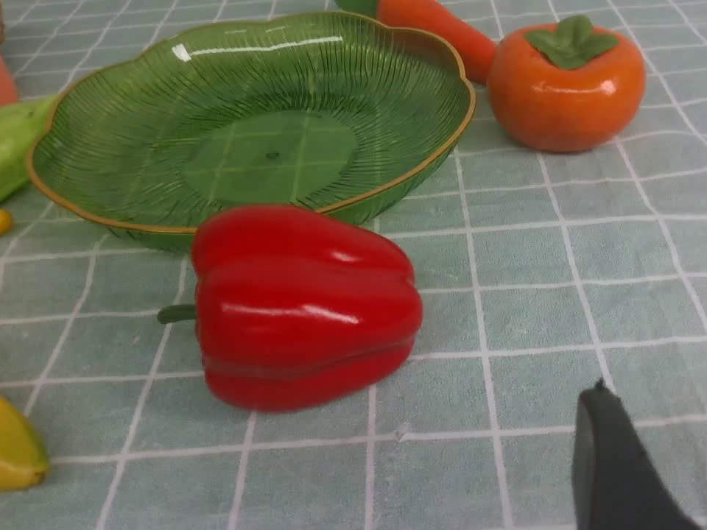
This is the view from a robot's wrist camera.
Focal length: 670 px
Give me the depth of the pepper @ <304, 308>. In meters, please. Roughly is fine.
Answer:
about 0.23 m
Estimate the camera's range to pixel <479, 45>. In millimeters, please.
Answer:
about 448 mm
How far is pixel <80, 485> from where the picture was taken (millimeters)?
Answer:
about 261 mm
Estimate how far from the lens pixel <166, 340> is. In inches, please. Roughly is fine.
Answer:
about 12 in
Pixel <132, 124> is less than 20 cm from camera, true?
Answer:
nope
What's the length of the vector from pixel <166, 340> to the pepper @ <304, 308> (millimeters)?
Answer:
about 104 mm
